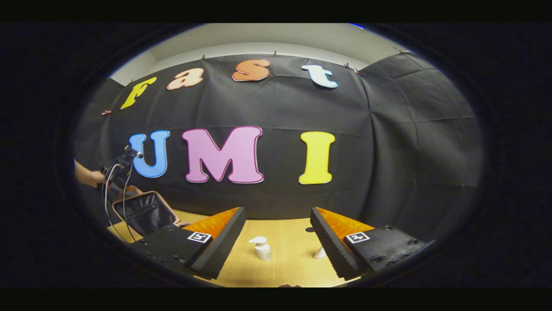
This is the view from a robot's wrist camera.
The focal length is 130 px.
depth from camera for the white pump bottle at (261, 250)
I'd estimate 31.5 cm.
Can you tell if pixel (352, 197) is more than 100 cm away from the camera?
No.
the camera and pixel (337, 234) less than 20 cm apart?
Yes.
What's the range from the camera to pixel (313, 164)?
I'd estimate 57.0 cm.
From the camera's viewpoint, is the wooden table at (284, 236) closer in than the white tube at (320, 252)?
No.
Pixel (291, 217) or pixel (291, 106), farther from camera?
I'd go with pixel (291, 217).
